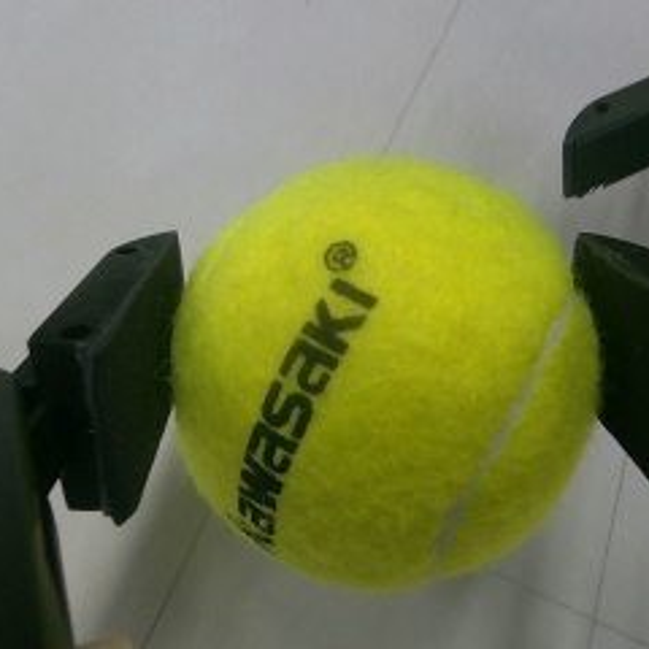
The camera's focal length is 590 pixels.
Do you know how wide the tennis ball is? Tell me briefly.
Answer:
In reality, the tennis ball is 5.4 cm wide.
